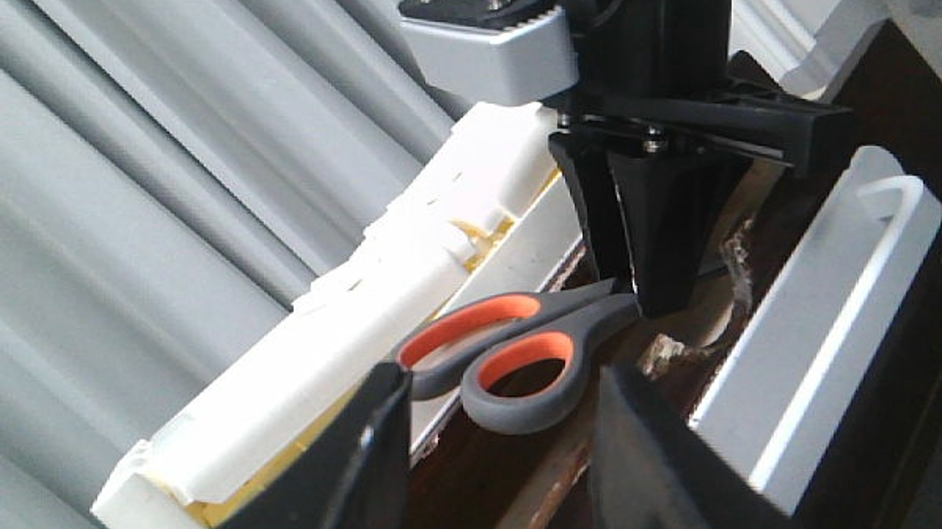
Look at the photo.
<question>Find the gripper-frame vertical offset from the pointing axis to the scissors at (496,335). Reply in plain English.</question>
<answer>The gripper should go 6.5 centimeters down.</answer>
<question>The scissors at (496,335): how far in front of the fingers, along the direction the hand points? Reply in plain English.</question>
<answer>Close to 13.4 centimeters.</answer>
